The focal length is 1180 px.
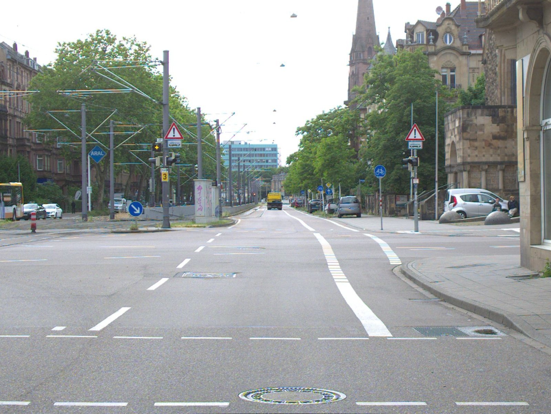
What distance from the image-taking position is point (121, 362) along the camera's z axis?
1045cm

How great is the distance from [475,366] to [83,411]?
380 cm

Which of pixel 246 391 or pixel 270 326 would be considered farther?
pixel 270 326

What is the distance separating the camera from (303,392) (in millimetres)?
8954

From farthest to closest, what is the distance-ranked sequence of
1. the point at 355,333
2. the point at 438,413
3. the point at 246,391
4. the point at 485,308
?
the point at 485,308, the point at 355,333, the point at 246,391, the point at 438,413

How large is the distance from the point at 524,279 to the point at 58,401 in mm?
12339

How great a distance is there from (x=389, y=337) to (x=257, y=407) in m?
4.46

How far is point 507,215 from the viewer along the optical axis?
180 ft

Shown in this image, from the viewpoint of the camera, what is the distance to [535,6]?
19.7m

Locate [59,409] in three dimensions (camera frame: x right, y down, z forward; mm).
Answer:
(-1491, 1387, 8162)

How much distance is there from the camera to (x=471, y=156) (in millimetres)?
72062

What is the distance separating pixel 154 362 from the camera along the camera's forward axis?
34.4 feet

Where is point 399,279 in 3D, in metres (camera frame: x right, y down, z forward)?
(2.34, 1.35, 22.19)

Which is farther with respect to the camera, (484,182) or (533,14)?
(484,182)

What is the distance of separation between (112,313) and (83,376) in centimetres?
536

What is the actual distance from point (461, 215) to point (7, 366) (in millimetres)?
53399

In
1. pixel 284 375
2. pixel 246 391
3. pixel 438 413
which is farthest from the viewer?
pixel 284 375

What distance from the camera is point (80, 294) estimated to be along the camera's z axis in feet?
58.4

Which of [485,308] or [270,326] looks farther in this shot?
[485,308]

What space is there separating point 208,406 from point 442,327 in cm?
576

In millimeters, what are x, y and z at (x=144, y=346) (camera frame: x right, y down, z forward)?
(-1286, 1366, 11623)

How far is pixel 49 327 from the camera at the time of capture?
13.3 m

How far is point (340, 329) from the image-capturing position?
1334cm
